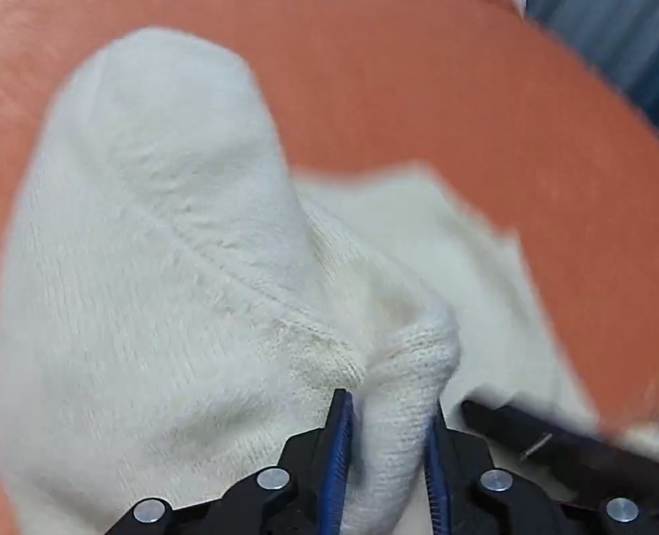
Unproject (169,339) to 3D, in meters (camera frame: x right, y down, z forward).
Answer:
(-0.055, 0.024, 0.133)

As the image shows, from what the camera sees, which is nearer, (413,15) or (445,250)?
(445,250)

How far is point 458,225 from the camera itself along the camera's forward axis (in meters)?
0.266

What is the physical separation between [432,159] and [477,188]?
0.167 ft

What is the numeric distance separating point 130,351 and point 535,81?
0.780m

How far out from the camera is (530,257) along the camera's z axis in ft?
1.068

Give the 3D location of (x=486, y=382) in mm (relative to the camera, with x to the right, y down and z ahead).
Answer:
(81, 60, 197)

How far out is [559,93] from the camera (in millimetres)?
648

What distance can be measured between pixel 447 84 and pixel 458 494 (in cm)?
53.2

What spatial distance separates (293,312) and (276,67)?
1.200ft

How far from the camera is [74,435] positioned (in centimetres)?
11.1

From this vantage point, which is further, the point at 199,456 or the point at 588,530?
the point at 199,456

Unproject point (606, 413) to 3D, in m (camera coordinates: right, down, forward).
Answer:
(0.207, 0.109, 0.246)

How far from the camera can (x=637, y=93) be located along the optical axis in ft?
3.918

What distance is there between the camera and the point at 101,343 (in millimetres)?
128

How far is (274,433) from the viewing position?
0.121 m

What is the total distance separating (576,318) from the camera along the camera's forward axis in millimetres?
297

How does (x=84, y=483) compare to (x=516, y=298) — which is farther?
(x=516, y=298)

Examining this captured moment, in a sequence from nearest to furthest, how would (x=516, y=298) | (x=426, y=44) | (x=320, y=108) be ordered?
(x=516, y=298) < (x=320, y=108) < (x=426, y=44)

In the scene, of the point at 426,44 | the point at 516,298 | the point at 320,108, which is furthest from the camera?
the point at 426,44

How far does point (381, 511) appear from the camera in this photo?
3.90 inches

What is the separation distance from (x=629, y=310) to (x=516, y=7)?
136.5cm

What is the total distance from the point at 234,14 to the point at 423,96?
0.987 ft
